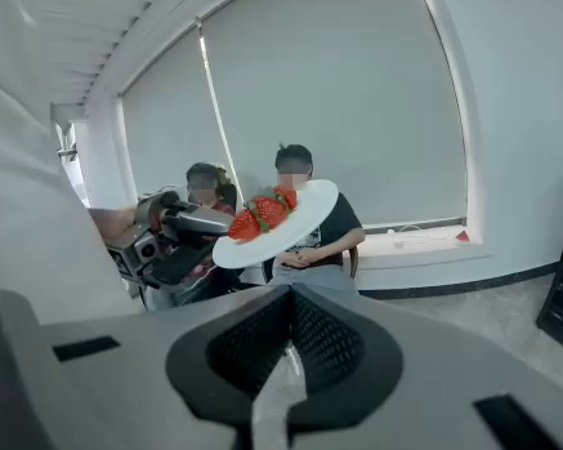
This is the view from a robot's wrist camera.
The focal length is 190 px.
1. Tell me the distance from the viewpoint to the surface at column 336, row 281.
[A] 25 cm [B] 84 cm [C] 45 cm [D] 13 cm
[B]
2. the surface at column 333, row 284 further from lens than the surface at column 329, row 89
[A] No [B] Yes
[A]
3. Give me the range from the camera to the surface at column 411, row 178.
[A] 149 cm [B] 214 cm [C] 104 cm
[C]
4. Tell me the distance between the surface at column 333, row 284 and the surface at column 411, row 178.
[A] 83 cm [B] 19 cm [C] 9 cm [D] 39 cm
[A]
